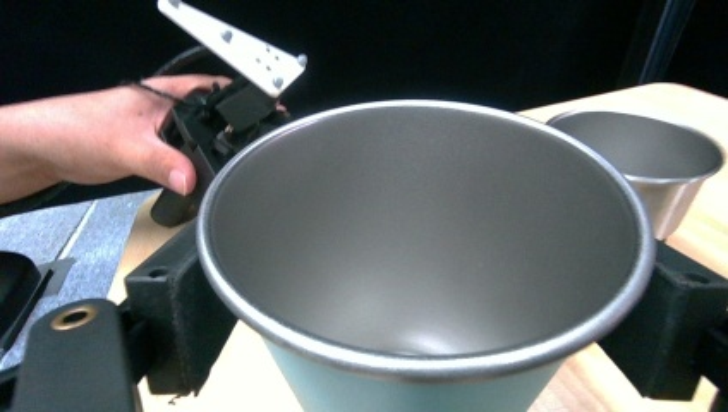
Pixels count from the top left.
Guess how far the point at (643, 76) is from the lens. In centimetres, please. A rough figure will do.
Depth: 114cm.
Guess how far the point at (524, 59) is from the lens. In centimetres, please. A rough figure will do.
Depth: 112cm.
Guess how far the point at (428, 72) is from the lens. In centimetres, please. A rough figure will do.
Depth: 106cm.
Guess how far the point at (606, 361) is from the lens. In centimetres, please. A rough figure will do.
Depth: 18cm.
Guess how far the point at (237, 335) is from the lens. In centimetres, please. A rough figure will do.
Depth: 22cm.
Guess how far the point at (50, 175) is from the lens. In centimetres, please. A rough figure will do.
Depth: 25cm.
